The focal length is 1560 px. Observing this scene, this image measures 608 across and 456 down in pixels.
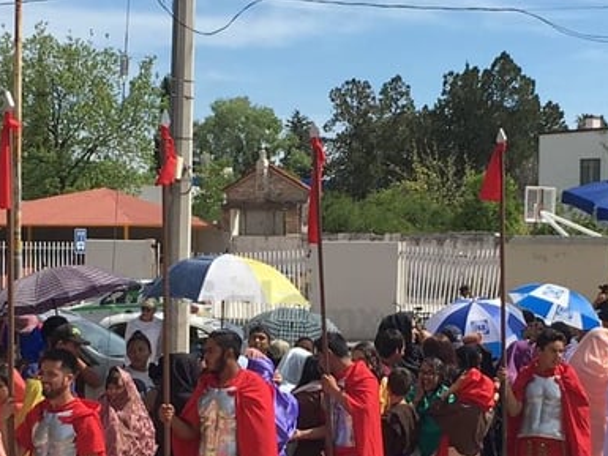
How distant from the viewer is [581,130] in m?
58.4

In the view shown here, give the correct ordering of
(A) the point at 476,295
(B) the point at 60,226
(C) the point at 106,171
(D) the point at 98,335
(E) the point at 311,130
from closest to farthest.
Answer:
(E) the point at 311,130
(D) the point at 98,335
(A) the point at 476,295
(B) the point at 60,226
(C) the point at 106,171

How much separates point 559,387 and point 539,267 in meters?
23.1

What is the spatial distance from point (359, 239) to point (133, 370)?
2605 centimetres

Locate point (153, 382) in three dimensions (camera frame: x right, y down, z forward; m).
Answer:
(-1.11, 1.15, 11.49)

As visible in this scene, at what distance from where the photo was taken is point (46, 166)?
168ft

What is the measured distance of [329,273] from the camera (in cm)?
3237

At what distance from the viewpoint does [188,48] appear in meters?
16.0

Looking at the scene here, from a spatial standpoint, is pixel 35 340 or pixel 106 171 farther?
pixel 106 171

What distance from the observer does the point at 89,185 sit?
52.1 meters

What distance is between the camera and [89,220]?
4219 centimetres

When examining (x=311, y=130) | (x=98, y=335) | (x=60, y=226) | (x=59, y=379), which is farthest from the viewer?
(x=60, y=226)

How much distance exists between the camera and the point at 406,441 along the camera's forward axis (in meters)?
11.2

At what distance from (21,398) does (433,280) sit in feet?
74.8

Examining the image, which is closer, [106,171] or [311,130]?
[311,130]

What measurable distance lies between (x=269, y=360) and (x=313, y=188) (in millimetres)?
1407

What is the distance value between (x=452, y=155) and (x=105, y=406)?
6172 cm

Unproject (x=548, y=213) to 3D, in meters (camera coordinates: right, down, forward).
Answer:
(6.16, -0.35, 39.65)

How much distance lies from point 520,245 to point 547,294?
642 inches

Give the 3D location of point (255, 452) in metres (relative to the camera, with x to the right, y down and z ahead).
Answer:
(-0.31, 1.42, 9.79)

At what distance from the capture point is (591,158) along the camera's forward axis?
5769 cm

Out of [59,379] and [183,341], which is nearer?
[59,379]

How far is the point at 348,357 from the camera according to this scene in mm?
10751
